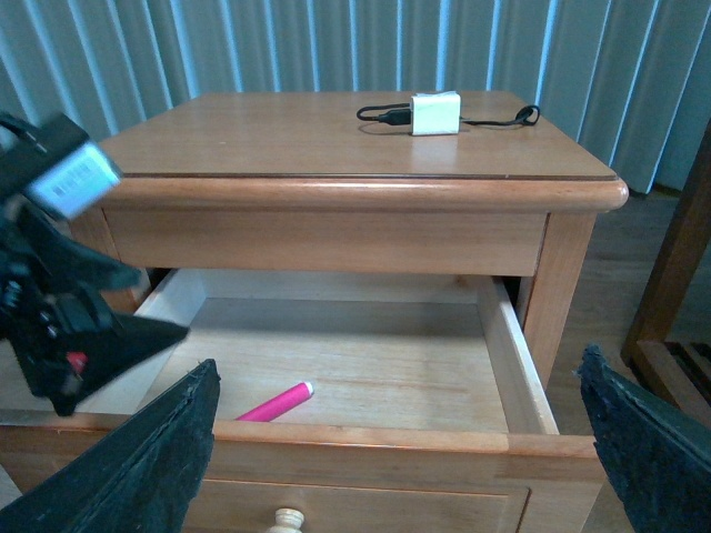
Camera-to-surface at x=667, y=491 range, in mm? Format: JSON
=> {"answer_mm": 74}
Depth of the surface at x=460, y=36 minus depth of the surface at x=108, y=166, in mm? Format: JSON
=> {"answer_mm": 1205}
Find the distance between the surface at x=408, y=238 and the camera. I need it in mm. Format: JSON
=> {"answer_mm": 373}
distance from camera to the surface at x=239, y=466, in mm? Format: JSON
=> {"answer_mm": 264}
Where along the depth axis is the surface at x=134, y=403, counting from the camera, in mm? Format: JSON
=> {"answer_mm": 396}
